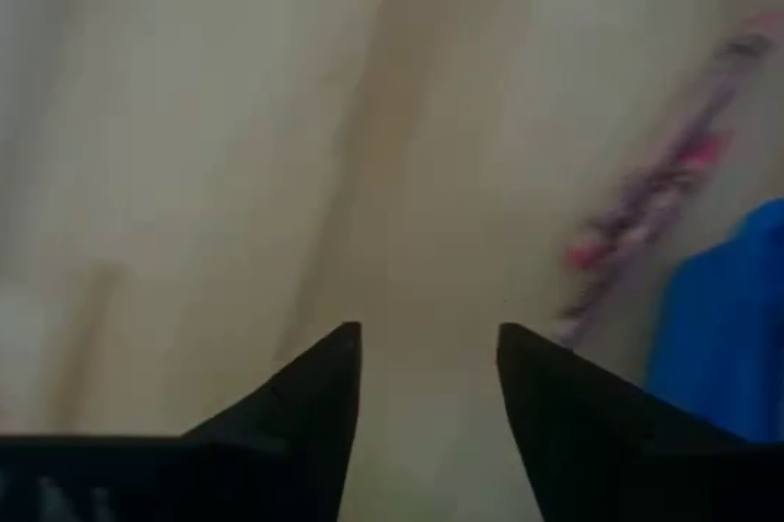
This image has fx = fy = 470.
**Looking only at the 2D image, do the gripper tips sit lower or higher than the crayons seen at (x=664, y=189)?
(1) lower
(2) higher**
1

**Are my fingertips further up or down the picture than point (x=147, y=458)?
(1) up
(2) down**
1

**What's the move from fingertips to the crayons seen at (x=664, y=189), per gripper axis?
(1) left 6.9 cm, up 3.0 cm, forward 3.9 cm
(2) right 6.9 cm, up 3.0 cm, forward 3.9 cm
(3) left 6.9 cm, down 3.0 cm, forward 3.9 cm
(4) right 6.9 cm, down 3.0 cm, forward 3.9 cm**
2

